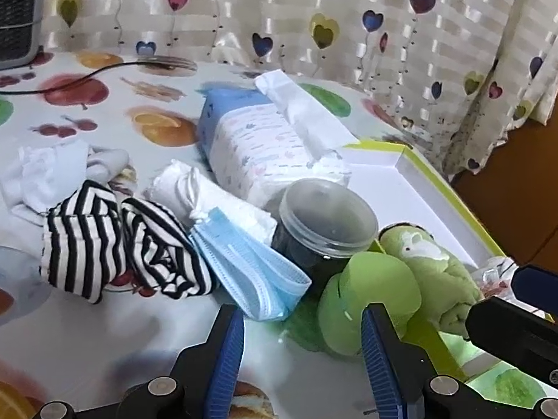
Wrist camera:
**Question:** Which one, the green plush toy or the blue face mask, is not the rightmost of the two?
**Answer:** the blue face mask

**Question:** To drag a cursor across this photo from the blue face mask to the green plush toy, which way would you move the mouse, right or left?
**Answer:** right

